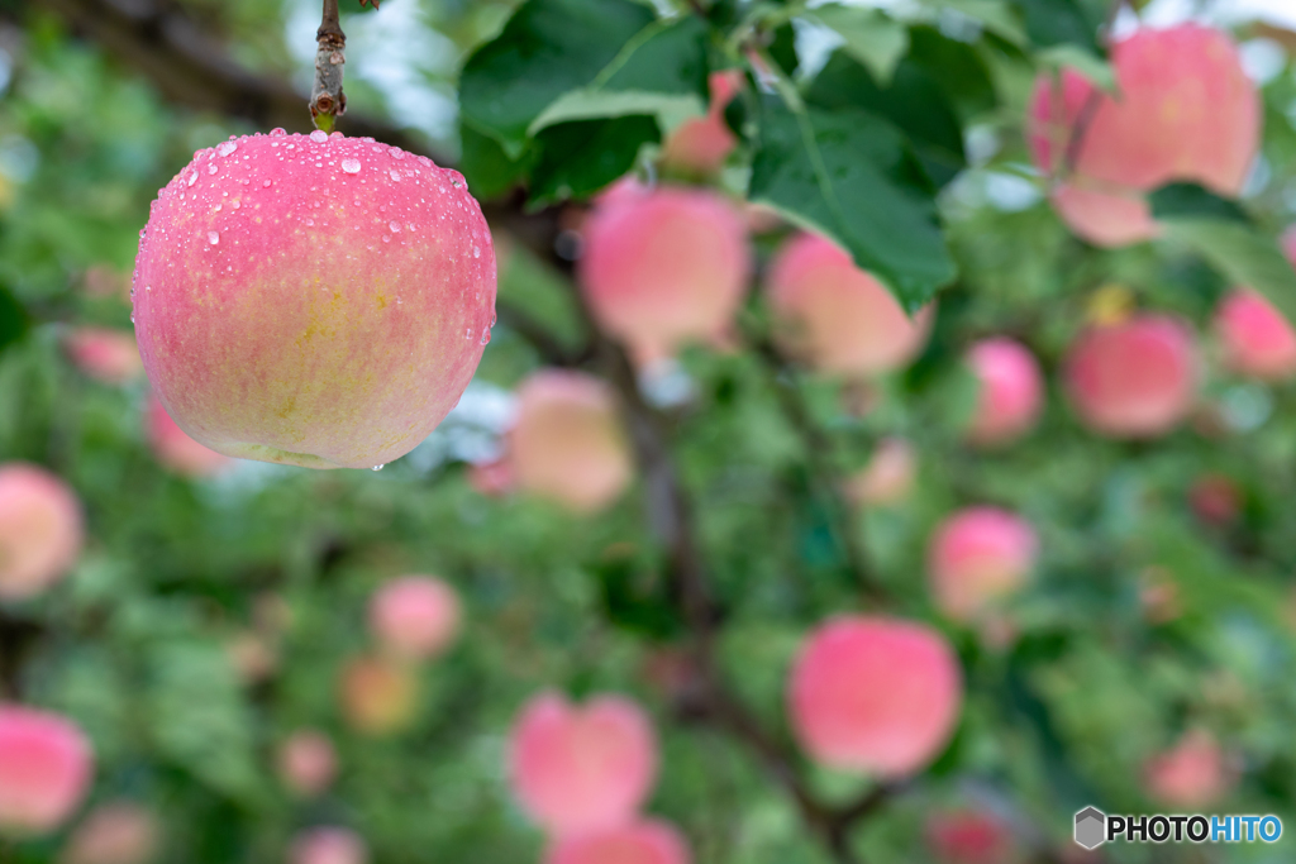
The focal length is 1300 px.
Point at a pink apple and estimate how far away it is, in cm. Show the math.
Location: (313, 299)
Edge pixels: (137, 311), (494, 285)
Apparent size = √((494 − 137)² + (311 − 285)²) = 358 px
Physical size ≈ 8.7 cm
Distance from the camera = focal length × physical size / apparent size = 1300 × 8.7 / 358 = 31.6 cm
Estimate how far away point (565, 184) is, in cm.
36.2
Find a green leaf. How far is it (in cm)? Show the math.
Location: (854, 194)
Edge pixels: (763, 108), (951, 278)
Apparent size = √((951 − 763)² + (278 − 108)²) = 253 px
Physical size ≈ 6.9 cm
Distance from the camera = focal length × physical size / apparent size = 1300 × 6.9 / 253 = 35.5 cm
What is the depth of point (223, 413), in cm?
31.6
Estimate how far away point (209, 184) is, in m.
0.320
